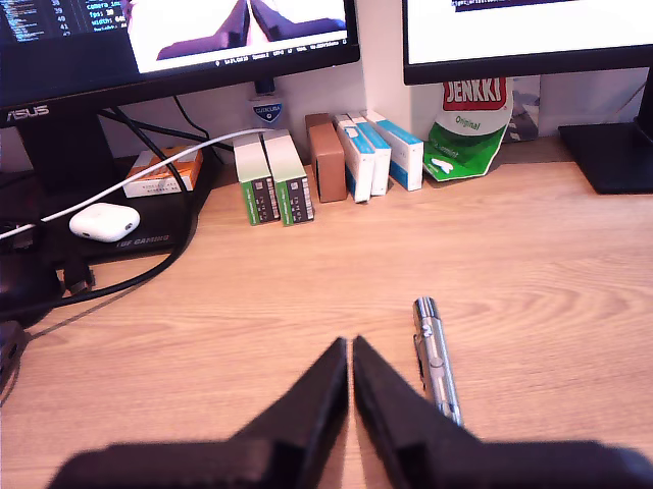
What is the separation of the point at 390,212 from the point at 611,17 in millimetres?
253

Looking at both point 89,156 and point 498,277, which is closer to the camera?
point 498,277

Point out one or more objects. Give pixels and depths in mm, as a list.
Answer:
- shiny laser pointer (436, 357): 285 mm

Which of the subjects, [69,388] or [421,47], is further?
[421,47]

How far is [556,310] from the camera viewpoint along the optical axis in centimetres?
32.3

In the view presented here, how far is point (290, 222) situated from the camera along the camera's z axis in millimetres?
464

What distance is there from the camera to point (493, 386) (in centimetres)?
27.4

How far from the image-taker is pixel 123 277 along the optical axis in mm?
417

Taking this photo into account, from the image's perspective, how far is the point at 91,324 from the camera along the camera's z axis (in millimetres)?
366

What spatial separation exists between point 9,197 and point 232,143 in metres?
0.27

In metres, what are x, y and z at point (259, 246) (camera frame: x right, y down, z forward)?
(-0.075, -0.008, 0.440)

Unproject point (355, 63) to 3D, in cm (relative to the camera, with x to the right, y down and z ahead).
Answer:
(2.1, -23.3, 56.4)

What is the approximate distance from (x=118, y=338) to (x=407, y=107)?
433 mm

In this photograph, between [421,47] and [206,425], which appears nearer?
[206,425]

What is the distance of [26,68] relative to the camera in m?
0.39

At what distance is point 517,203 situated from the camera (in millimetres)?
453

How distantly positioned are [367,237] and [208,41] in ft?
0.78

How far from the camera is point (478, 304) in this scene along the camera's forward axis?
1.106 ft
